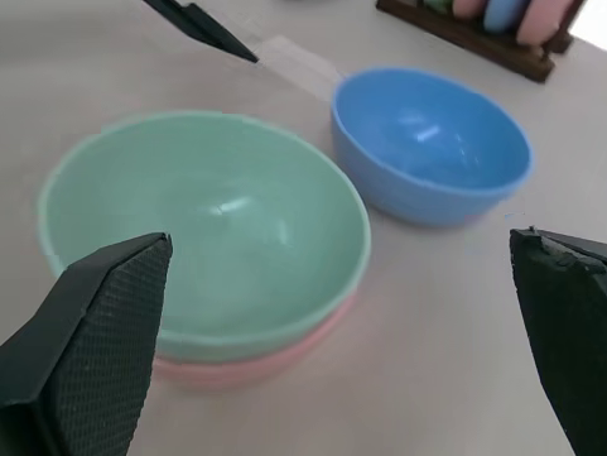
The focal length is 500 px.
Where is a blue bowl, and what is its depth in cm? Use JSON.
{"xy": [433, 153], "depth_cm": 36.6}
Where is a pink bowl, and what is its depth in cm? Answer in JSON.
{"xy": [197, 377], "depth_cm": 22.0}
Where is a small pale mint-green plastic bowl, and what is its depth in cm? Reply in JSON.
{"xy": [265, 220], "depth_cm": 28.8}
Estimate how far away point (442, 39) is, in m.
0.560
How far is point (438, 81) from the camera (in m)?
0.363
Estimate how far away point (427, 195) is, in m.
0.282
